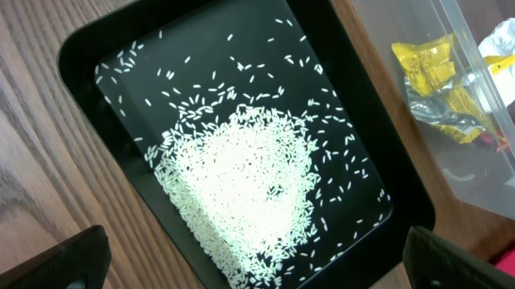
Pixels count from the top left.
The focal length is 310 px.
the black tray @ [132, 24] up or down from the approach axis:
up
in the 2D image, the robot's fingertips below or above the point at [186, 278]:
above
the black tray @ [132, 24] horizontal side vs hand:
left
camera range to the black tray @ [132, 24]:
210 millimeters
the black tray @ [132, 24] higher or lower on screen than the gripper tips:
higher
